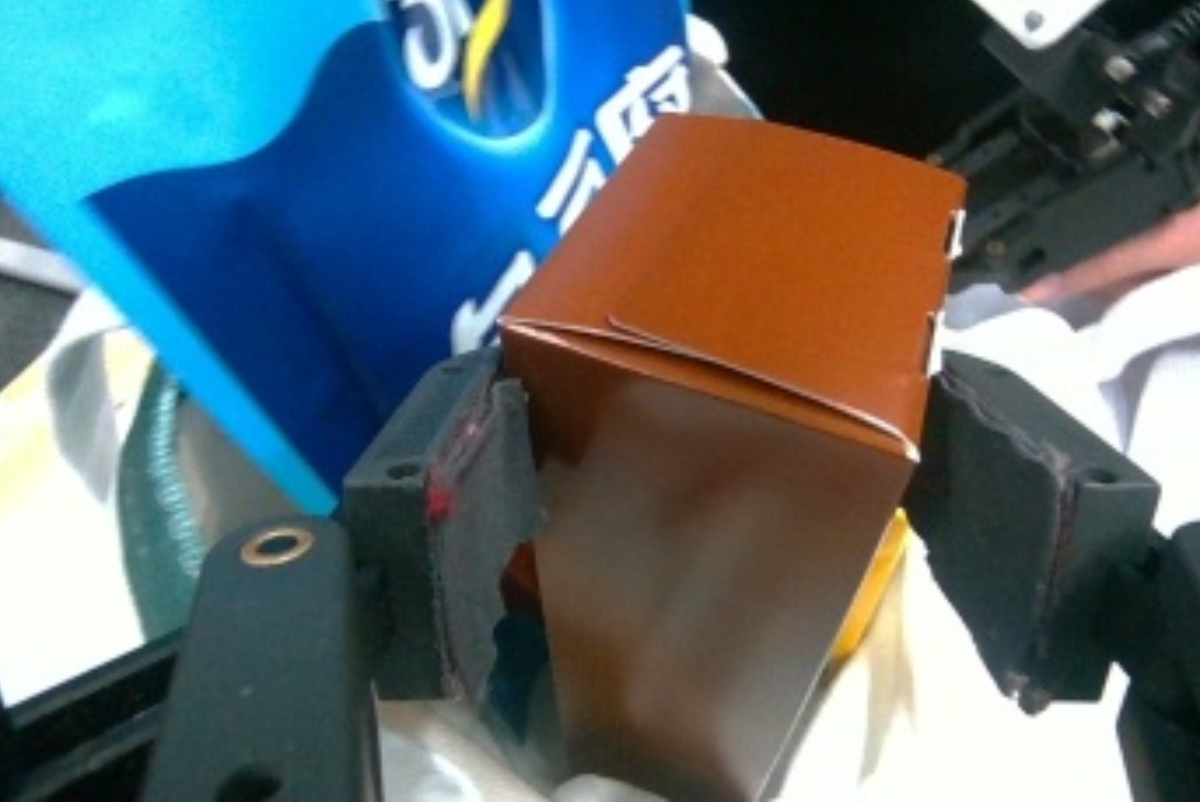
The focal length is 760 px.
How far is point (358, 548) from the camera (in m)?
0.07
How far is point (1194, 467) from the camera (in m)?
0.29
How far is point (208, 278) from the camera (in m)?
0.09
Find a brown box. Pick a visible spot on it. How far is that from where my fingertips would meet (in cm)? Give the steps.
Where the fingertips would meet: pixel (712, 396), depth ≈ 11.2 cm
Brown box: pixel (718, 320), depth ≈ 9.0 cm
Ahead = object depth − fingertip depth = 9.0 − 11.2 = -2.2 cm
Right of the fingertips ≈ -0.1 cm
Down from the fingertips ≈ -0.9 cm
Distance = √(ahead² + right² + down²) = √((-2.2)² + (-0.1)² + (-0.9)²) = 2.4 cm
